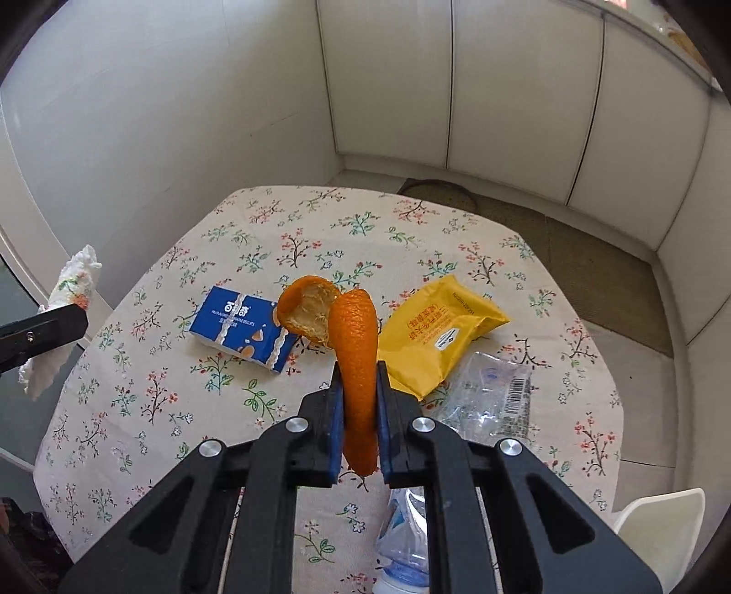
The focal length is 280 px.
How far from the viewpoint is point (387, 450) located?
0.07 metres

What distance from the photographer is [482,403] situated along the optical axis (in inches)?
6.57

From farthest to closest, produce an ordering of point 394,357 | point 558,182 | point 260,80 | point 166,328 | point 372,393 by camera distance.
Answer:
1. point 558,182
2. point 260,80
3. point 166,328
4. point 394,357
5. point 372,393

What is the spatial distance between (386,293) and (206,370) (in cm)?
18.5

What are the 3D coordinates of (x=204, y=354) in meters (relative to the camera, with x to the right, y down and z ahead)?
(-0.150, 0.051, 0.241)

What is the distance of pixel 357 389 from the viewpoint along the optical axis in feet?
0.32

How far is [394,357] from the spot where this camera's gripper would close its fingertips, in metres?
0.08

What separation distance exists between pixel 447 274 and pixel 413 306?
6.4cm

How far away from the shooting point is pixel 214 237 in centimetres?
35.0

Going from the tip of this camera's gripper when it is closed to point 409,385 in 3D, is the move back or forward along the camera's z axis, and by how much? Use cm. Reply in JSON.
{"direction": "forward", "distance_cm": 5.9}

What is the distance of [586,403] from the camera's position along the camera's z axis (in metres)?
0.18

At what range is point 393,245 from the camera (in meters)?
0.30

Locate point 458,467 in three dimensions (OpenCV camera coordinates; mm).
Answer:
(25, 42, 60)

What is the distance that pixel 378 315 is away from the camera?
0.25m

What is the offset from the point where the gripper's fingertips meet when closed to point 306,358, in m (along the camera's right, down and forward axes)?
(-0.046, 0.011, 0.104)

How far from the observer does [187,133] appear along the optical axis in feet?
1.35

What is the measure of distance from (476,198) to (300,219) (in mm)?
695

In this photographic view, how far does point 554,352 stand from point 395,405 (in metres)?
0.21

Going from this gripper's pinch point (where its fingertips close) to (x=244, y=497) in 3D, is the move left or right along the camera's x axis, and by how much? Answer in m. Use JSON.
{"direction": "left", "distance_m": 0.028}

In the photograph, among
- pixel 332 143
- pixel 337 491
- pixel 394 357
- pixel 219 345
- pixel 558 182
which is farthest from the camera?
pixel 332 143

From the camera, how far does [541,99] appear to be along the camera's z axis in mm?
469

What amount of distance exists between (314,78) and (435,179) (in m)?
0.52

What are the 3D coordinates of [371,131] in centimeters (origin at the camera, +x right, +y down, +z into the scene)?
(3.7, -55.5, 79.7)

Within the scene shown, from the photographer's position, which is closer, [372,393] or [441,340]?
[372,393]

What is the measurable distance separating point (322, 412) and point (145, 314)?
0.32 metres

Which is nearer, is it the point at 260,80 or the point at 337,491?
the point at 337,491

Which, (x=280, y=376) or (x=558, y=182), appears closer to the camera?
(x=280, y=376)
